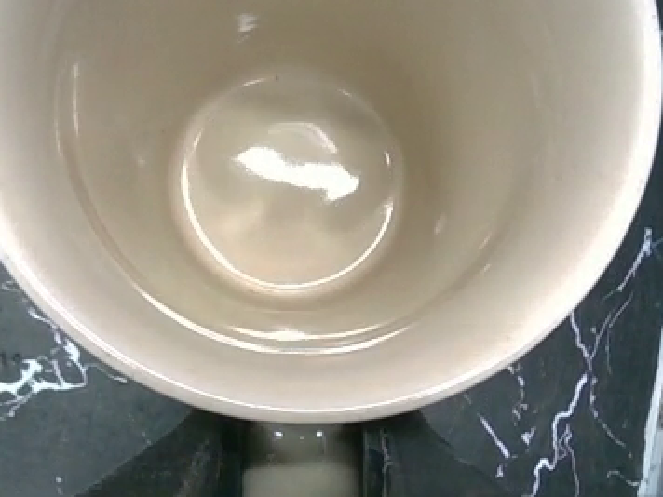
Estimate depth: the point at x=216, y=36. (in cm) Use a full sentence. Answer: The camera sees the point at x=216, y=36 at a depth of 14.2 cm.
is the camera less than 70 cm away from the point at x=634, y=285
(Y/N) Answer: Y
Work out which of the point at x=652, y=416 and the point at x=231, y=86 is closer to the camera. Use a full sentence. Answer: Comparing the point at x=652, y=416 and the point at x=231, y=86, the smaller distance from the camera belongs to the point at x=231, y=86.
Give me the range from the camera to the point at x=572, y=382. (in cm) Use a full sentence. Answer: In this image, the depth of the point at x=572, y=382 is roughly 29.4 cm.
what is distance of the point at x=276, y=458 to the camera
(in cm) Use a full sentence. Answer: From where the picture was taken, the point at x=276, y=458 is about 11.3 cm away.
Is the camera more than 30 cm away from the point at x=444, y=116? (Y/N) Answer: N
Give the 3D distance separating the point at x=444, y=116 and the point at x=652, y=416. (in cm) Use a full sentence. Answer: distance from the point at x=444, y=116 to the point at x=652, y=416 is roughly 20.6 cm
